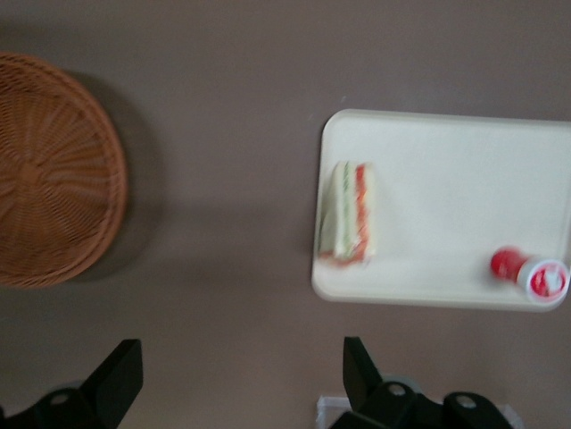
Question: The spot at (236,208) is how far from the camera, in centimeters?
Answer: It's roughly 50 centimeters from the lens.

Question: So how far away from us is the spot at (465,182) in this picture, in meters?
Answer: Looks like 0.48 meters.

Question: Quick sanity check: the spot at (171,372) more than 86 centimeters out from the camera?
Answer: nope

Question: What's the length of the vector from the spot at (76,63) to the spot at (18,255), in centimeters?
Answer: They're about 28 centimeters apart.

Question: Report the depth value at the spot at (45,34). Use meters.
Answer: It's roughly 0.46 meters from the lens.

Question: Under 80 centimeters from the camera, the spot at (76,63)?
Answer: yep

